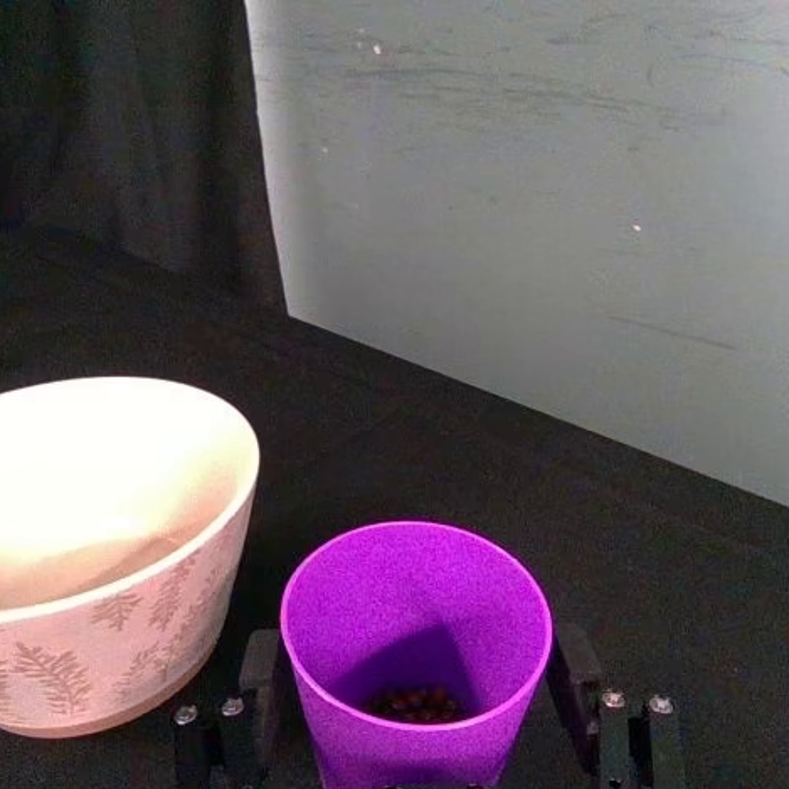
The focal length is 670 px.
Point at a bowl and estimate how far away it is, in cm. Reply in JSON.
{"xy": [54, 646], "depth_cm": 17.4}
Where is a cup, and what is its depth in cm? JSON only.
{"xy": [414, 628], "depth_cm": 20.1}
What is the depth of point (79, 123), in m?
0.768
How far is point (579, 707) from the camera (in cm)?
13.8
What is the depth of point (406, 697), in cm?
21.0
